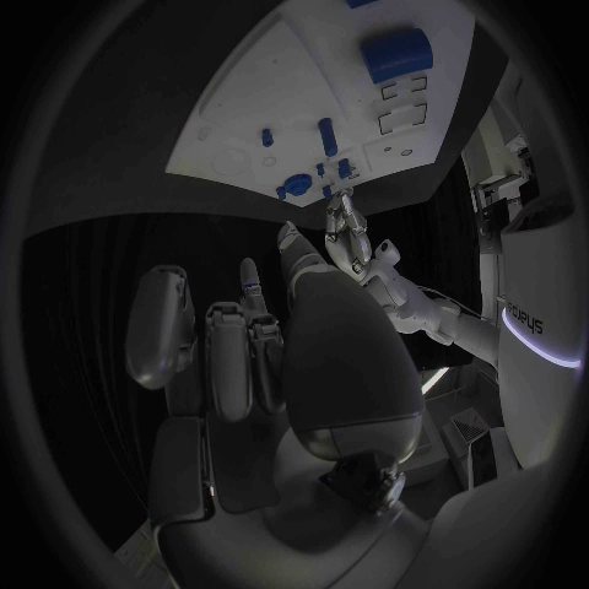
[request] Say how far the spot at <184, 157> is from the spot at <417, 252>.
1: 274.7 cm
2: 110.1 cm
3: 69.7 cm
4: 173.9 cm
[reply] 4: 173.9 cm
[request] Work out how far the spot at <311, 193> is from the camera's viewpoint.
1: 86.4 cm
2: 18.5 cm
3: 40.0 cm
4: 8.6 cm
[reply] 3: 40.0 cm
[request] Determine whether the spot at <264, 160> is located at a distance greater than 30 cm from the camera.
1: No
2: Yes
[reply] 1: No
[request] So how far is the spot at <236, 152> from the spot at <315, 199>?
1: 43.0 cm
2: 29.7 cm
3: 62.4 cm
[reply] 2: 29.7 cm
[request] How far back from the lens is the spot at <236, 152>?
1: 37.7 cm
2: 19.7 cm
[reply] 2: 19.7 cm
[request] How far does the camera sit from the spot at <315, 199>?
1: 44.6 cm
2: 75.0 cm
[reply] 1: 44.6 cm
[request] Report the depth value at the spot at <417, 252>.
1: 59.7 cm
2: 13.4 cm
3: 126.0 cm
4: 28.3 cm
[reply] 3: 126.0 cm
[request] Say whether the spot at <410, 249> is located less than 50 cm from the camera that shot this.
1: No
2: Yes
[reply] 1: No
